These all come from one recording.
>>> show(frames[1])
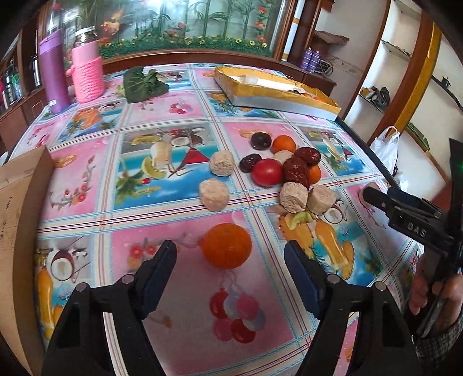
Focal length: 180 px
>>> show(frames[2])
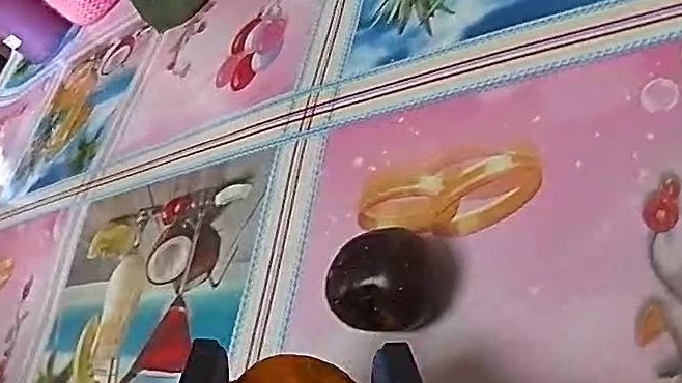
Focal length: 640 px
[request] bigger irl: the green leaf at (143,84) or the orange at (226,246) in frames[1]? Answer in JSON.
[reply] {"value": "green leaf"}
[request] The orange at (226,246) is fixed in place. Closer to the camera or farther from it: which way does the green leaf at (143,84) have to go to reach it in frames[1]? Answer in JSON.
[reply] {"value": "closer"}
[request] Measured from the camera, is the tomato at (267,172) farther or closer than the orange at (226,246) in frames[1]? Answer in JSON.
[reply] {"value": "farther"}
